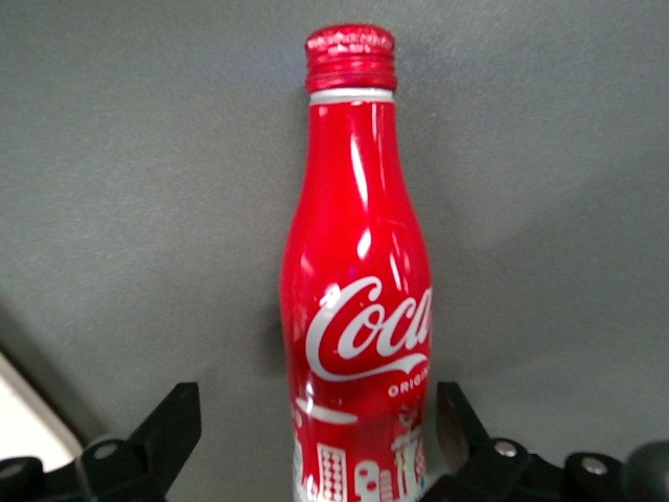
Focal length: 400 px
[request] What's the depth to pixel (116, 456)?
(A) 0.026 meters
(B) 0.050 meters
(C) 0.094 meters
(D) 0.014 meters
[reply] (C) 0.094 meters
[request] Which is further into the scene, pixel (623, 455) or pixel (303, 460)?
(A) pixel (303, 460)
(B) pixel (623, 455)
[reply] (B) pixel (623, 455)
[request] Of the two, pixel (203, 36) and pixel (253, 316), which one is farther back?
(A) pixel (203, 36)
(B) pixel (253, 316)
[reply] (B) pixel (253, 316)
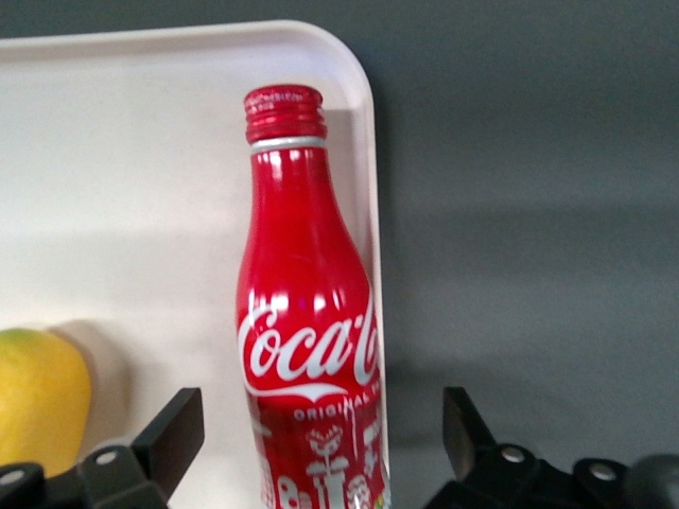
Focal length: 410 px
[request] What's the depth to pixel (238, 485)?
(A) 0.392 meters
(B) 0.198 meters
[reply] (B) 0.198 meters
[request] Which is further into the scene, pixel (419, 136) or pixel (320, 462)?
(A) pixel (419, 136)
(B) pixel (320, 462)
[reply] (A) pixel (419, 136)
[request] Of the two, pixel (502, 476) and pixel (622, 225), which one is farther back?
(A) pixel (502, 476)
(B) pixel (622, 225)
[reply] (B) pixel (622, 225)
